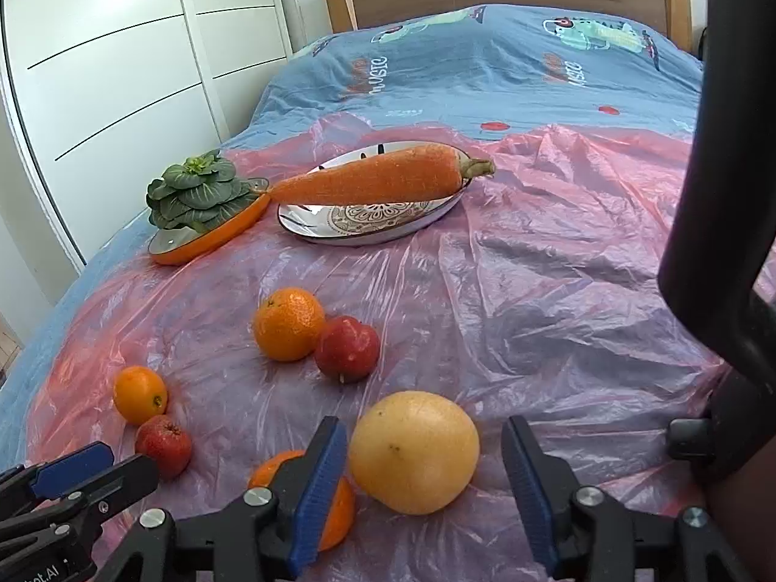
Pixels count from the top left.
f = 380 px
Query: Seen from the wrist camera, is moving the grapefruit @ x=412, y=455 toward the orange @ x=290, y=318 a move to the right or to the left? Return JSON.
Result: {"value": "left"}
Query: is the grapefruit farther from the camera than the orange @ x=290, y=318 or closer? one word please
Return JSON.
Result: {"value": "closer"}
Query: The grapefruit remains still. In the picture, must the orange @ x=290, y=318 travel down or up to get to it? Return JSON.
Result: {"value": "down"}
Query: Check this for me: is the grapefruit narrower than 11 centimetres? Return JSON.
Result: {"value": true}
